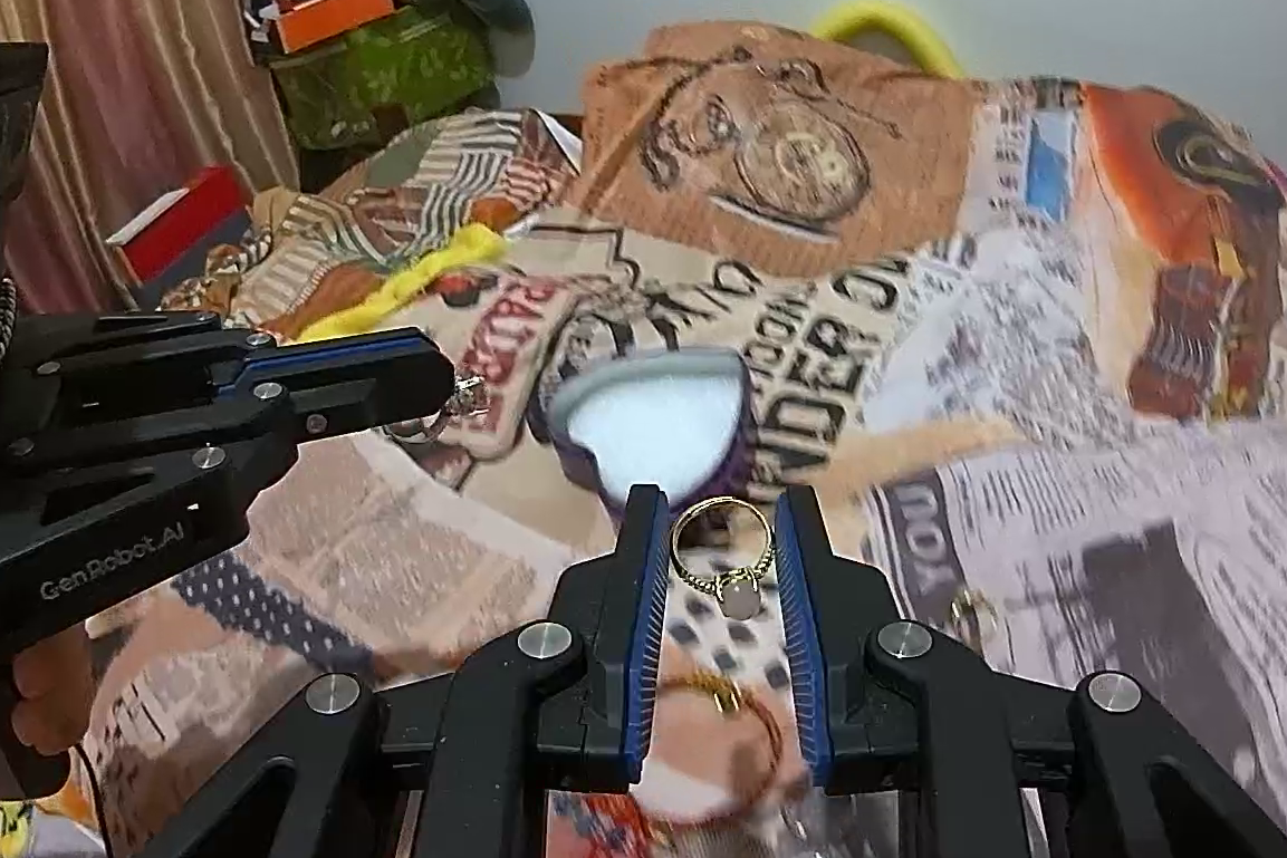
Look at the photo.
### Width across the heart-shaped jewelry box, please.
0.093m

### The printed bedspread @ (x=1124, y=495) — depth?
0.264m

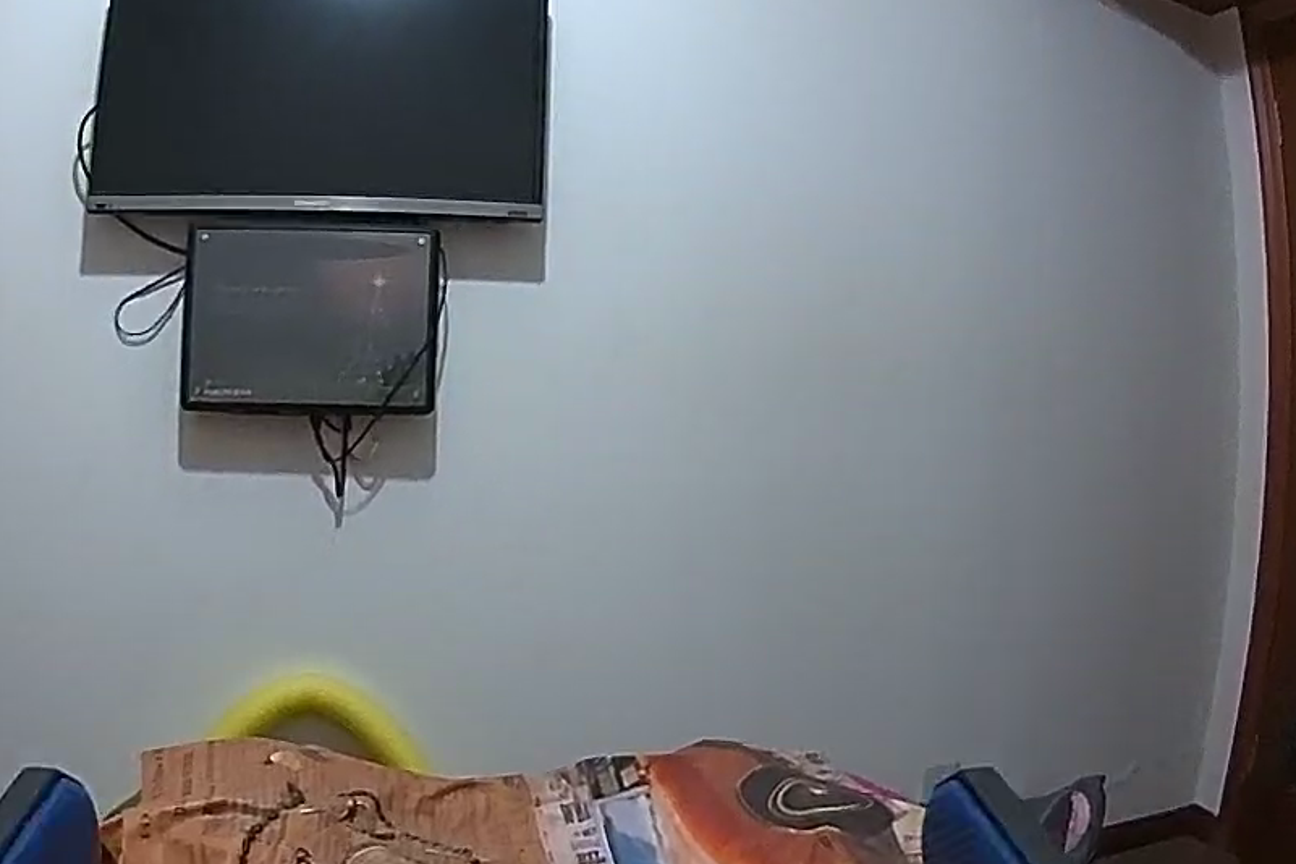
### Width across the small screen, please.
0.389m

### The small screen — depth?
1.480m

